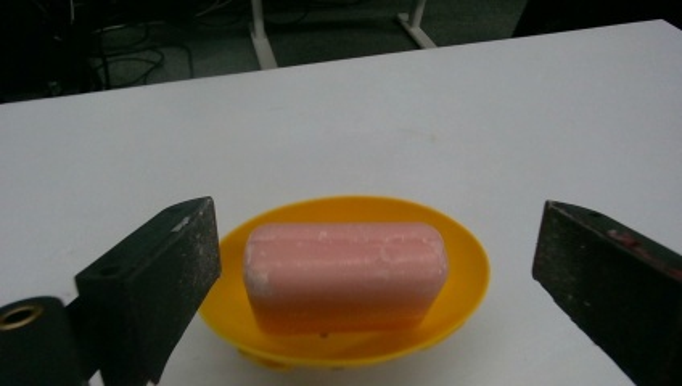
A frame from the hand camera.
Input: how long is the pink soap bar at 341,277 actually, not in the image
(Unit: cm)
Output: 7.4cm
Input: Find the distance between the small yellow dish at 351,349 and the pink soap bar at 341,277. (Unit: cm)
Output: 4.7cm
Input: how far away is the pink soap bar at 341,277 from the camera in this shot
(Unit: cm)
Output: 12.6cm
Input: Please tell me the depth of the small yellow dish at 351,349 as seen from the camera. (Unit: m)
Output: 0.152m
